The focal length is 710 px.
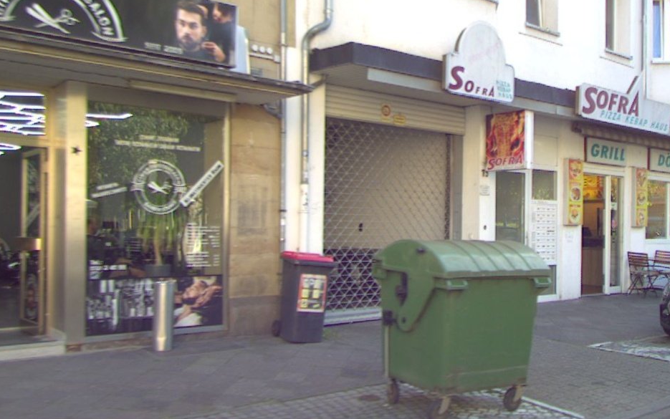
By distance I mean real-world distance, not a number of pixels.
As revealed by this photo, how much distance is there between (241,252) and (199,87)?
2062 millimetres

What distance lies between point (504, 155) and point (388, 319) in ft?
19.3

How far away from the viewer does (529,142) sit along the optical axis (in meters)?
11.0

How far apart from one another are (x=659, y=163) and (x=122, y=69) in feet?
39.6

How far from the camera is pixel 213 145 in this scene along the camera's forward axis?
30.1ft

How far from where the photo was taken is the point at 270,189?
922 cm

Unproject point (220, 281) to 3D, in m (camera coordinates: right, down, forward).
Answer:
(-1.39, 0.85, 8.79)

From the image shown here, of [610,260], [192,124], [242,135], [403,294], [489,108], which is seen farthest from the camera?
[610,260]

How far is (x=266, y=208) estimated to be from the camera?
9.15m

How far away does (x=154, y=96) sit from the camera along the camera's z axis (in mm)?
8287

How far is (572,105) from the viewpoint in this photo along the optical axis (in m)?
11.5

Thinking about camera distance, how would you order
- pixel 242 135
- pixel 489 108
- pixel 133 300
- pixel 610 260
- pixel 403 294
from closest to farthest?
pixel 403 294
pixel 133 300
pixel 242 135
pixel 489 108
pixel 610 260

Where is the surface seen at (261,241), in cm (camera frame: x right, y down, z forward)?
(-92, 40, 911)

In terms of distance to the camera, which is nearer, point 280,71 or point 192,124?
point 280,71

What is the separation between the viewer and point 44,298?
8.14 m

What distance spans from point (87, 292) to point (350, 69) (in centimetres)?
428

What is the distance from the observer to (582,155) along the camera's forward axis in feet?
43.4

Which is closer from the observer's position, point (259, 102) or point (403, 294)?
point (403, 294)

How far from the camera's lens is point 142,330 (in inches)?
321

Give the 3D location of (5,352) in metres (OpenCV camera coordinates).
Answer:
(-3.28, 1.38, 7.30)

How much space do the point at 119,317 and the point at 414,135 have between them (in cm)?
666

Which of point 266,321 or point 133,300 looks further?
point 266,321

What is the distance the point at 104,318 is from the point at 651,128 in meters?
11.8
